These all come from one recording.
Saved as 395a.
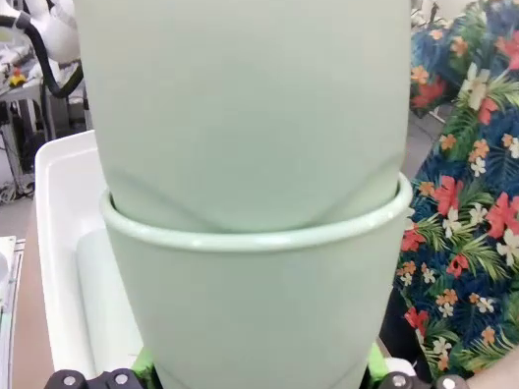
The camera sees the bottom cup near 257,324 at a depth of 6.4 centimetres.
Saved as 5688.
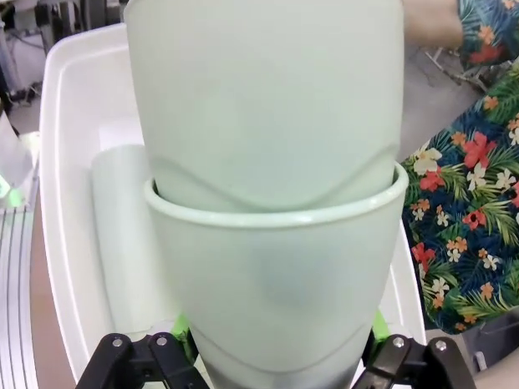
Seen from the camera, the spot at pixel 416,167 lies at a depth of 50.8 centimetres.
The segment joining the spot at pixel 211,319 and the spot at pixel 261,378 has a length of 2.7 centimetres.
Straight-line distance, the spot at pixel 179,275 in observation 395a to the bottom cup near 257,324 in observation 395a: 1.7 centimetres.
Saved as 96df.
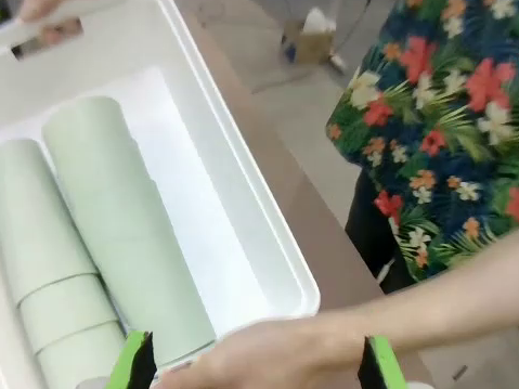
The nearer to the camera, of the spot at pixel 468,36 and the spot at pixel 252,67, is the spot at pixel 468,36.
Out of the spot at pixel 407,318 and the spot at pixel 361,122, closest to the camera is the spot at pixel 407,318.
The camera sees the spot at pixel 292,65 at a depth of 216.5 centimetres.
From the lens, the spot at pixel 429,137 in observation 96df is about 45.8 centimetres away.
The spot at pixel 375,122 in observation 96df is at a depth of 54.1 centimetres.
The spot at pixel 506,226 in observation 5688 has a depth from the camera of 33.7 centimetres.
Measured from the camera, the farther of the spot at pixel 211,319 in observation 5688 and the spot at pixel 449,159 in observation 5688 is the spot at pixel 449,159 in observation 5688.
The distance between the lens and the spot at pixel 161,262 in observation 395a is 6.1 centimetres.
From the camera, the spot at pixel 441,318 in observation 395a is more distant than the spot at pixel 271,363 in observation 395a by 42.6 centimetres.
